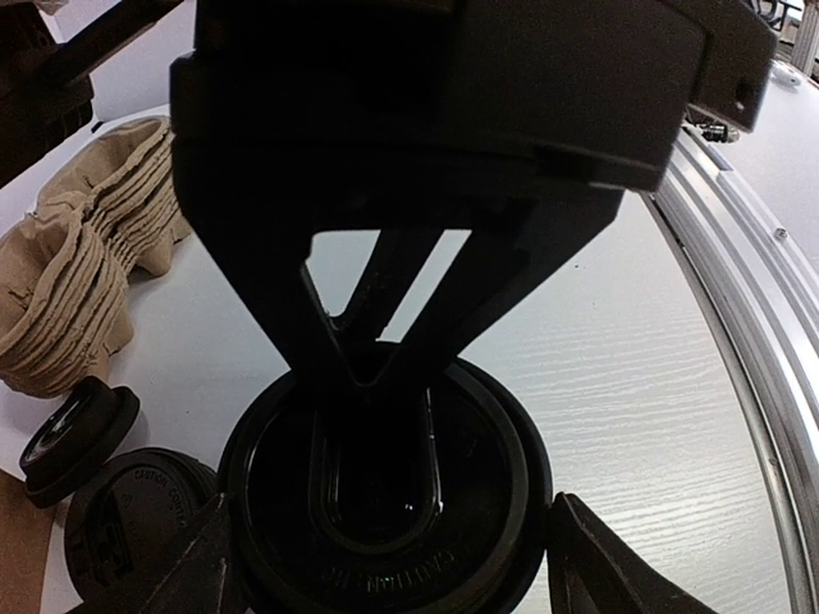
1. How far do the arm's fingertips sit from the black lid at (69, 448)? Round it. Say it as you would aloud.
Seventeen centimetres.
